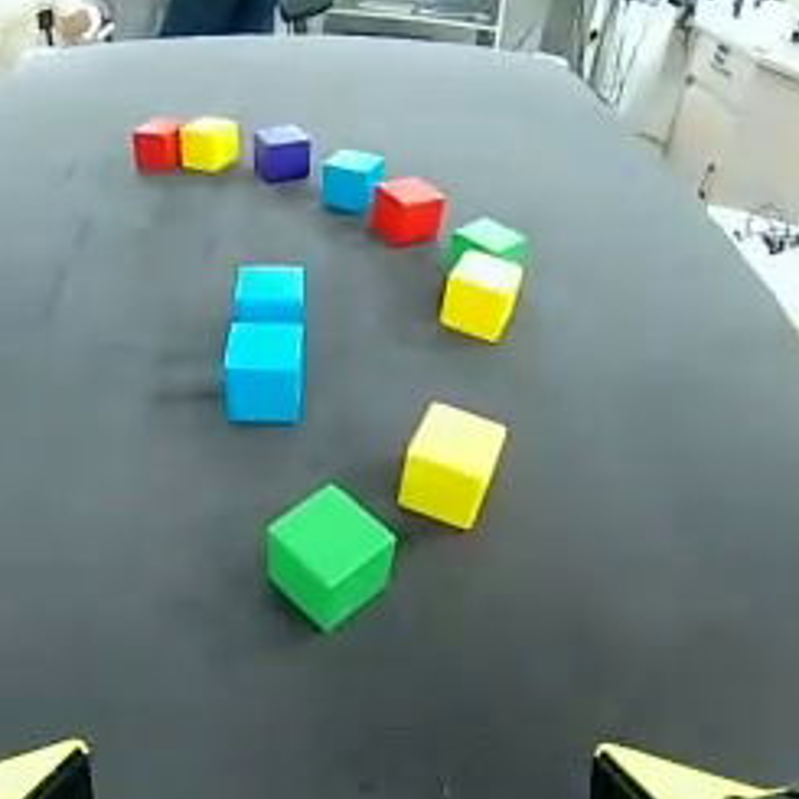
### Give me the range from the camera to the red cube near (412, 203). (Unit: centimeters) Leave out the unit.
36.4

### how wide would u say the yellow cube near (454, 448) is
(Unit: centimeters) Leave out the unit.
3.1

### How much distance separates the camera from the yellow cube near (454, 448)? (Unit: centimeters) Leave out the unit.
24.7

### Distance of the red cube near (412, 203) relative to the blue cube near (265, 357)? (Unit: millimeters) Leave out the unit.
162

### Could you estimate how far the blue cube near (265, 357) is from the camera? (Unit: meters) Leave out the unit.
0.272

